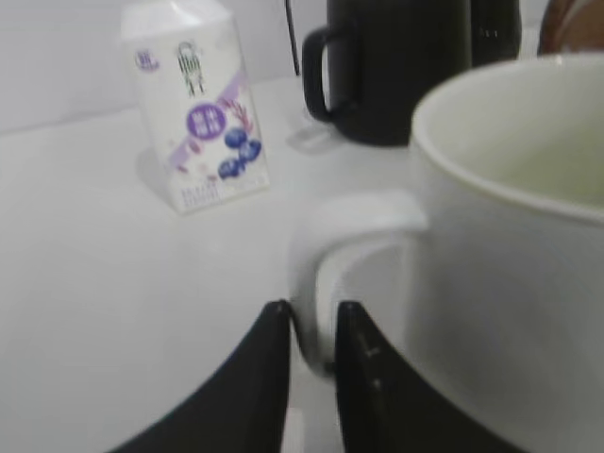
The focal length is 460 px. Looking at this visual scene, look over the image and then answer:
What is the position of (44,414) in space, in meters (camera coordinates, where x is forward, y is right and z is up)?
(0.153, -0.084, -0.067)

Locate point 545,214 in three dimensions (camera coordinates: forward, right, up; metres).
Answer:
(0.080, 0.042, -0.001)

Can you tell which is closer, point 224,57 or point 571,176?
point 571,176

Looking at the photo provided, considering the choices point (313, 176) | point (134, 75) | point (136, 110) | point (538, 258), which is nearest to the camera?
point (538, 258)

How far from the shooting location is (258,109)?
364mm

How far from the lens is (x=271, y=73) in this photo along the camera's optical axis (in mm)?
420

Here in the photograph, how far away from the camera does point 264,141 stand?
0.312m

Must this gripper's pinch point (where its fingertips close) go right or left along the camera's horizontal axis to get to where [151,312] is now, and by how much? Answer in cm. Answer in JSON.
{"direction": "left", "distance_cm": 6.2}

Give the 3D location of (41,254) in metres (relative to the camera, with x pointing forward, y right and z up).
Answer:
(0.233, -0.129, -0.022)

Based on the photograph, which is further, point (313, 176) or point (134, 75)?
point (313, 176)

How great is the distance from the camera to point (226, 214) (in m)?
0.239

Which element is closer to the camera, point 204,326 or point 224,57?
point 204,326

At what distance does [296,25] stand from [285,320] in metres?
0.352

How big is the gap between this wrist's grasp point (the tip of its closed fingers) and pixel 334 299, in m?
0.058

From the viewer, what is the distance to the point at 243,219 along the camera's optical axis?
0.233 m

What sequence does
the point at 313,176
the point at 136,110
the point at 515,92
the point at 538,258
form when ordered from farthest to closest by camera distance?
the point at 136,110
the point at 313,176
the point at 515,92
the point at 538,258

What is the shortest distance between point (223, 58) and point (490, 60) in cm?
22.0

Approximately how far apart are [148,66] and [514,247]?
0.575 ft

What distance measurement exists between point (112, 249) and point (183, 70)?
93 millimetres

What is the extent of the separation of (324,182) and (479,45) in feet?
0.580

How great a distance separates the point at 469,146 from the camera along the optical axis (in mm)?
131

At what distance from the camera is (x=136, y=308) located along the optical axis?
0.190 m

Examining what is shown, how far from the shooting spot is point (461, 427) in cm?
6.7

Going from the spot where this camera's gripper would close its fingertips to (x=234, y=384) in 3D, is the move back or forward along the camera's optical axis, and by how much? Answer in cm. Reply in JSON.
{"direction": "back", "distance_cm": 4.1}

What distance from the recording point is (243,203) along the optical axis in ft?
0.807

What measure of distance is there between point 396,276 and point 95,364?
0.116 meters

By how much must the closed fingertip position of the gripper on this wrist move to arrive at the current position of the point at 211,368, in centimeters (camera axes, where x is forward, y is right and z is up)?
(3.8, -3.3, -2.2)
